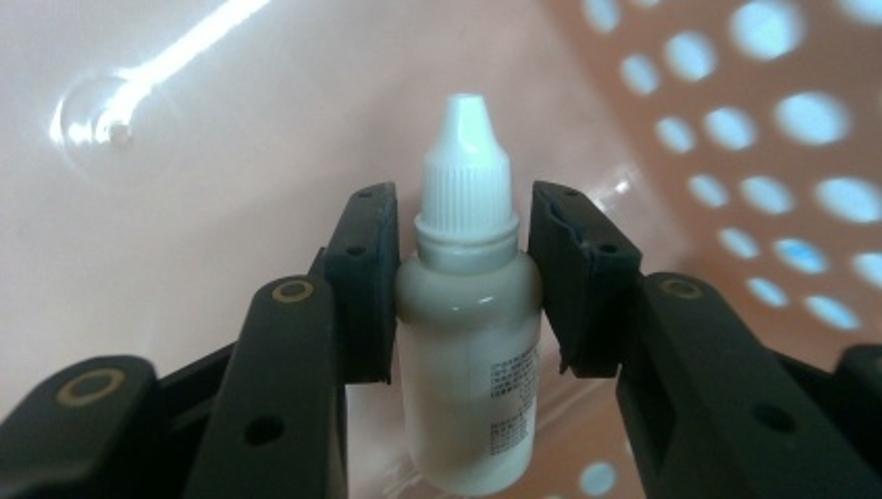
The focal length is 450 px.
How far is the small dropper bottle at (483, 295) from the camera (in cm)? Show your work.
Actual span ≈ 2.9 cm
Edge pixels: (398, 295), (539, 295)
Span in pixels = 539 - 398 = 141 px
Distance from the camera = focal length · actual span / span in pixels = 450 · 2.9 / 141 = 9.3 cm
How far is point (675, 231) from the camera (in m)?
0.122
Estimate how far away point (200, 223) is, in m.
0.110
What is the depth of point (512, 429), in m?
0.099
